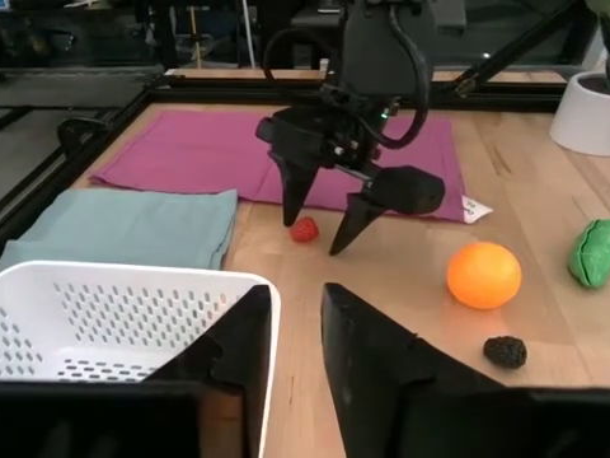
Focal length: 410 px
### Compared with panning right, does panning the camera left carry less or more chance of the green pod at (600,242) blocking the middle of the view?
Less

### Would rotating the camera to the left push the green pod at (600,242) further from the centre of view?
Yes

